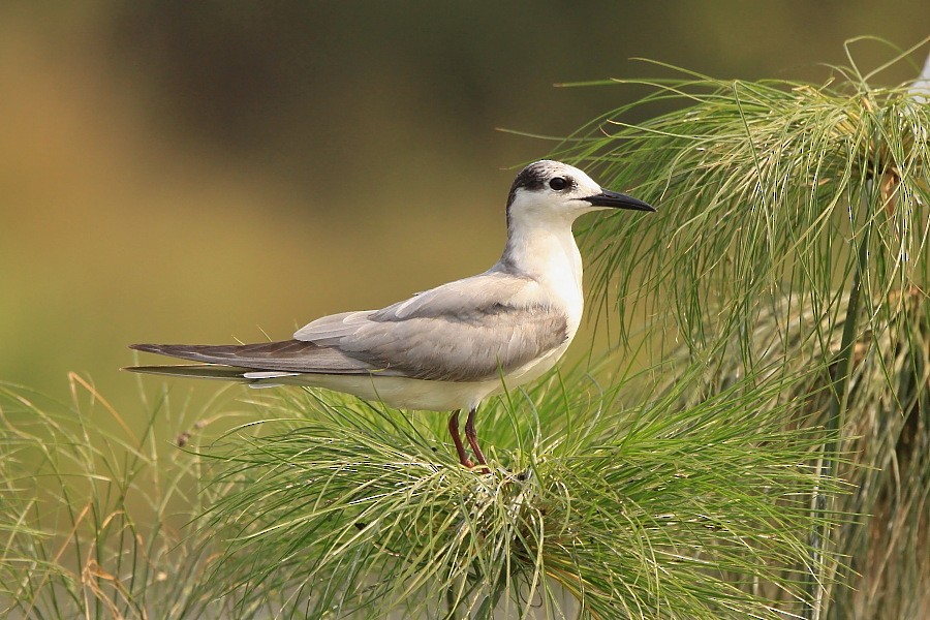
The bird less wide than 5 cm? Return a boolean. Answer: False
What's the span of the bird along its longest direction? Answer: 24.0 cm.
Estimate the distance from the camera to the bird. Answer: 83.5 cm.
